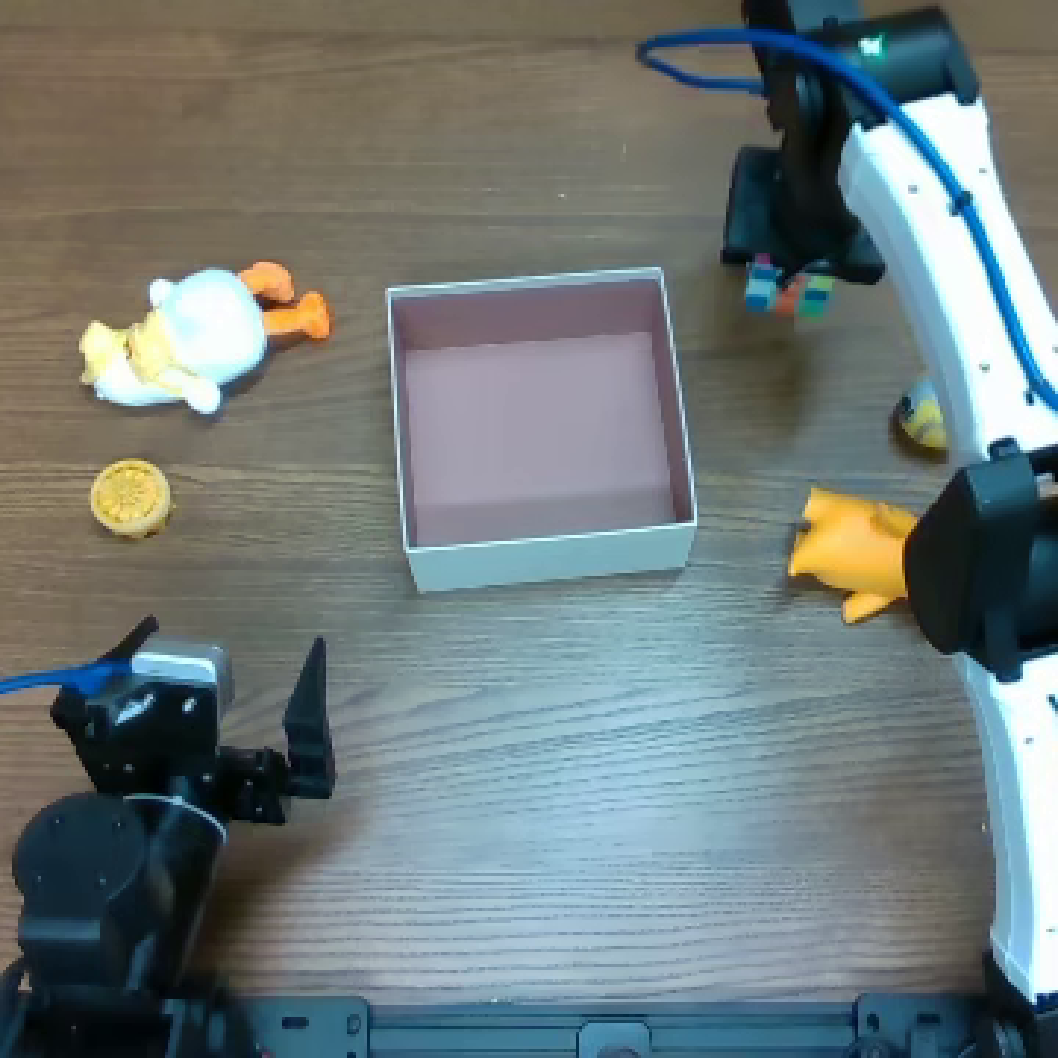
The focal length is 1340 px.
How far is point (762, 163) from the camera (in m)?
0.823
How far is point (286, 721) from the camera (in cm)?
70.1
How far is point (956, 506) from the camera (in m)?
0.587
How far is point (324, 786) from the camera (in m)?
0.737
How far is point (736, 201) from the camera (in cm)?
82.0
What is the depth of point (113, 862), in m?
0.581
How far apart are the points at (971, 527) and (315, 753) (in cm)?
36.1
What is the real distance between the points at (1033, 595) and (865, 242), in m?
0.287
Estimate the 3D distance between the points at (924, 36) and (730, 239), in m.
0.200
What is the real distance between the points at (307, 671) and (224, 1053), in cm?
20.0
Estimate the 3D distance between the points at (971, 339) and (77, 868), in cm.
45.2
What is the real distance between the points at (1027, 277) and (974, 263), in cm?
2.5
